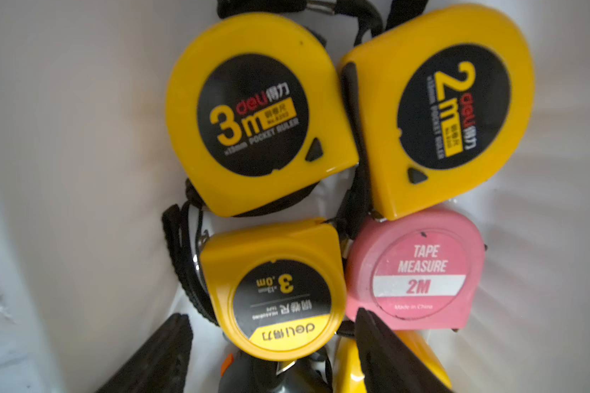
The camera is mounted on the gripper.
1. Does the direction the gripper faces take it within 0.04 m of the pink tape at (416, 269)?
no
